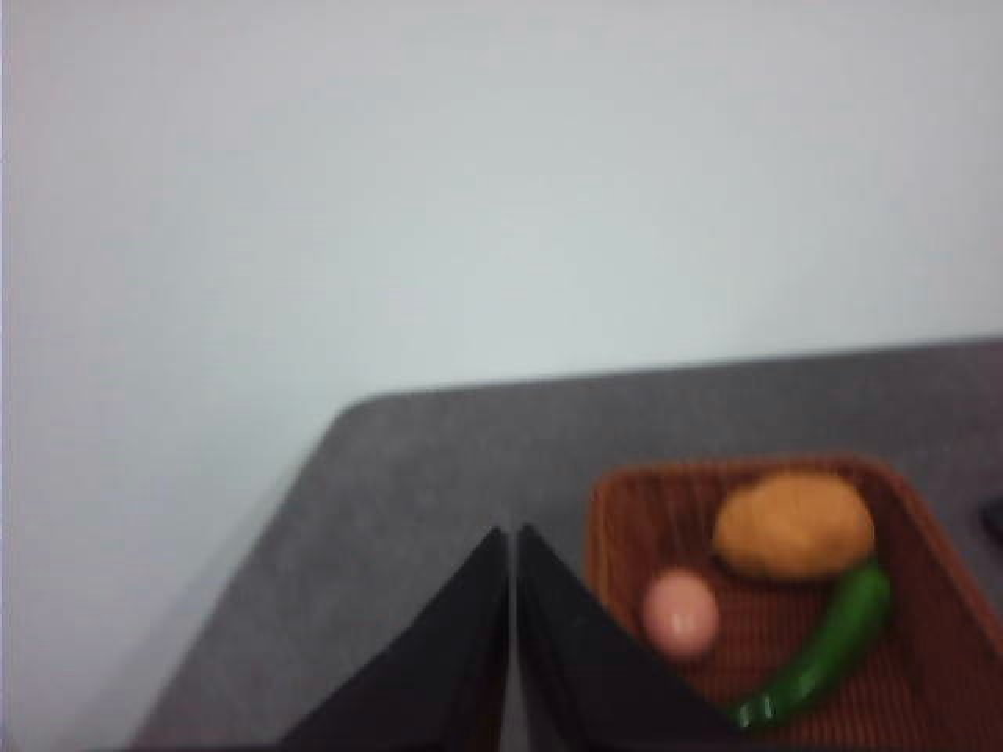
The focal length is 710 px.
**After turning the printed photo 360 degrees, which side of the pale pink egg-like fruit at pixel (680, 618) is the green pepper at pixel (858, 611) on, left or right?**
right

**If a visual-servo error is the green pepper at pixel (858, 611)'s pixel position minus the pale pink egg-like fruit at pixel (680, 618)'s, does the x part of that error point right or left?**
right

**Is the horizontal gap from the potato to the right edge bigger than half the image width?**
no

